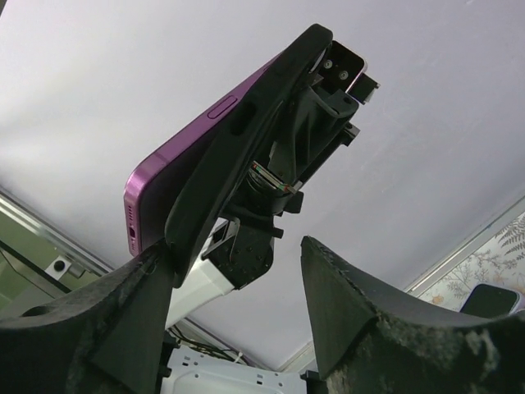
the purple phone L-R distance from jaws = 3 centimetres to the left
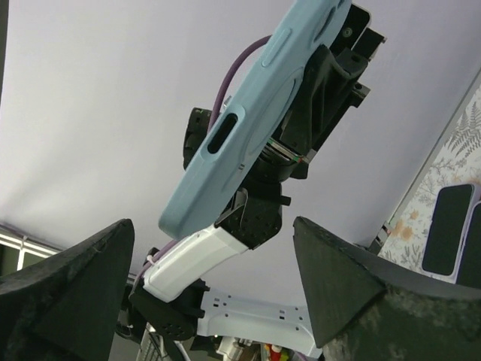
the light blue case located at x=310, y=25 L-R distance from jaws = 4 centimetres to the right
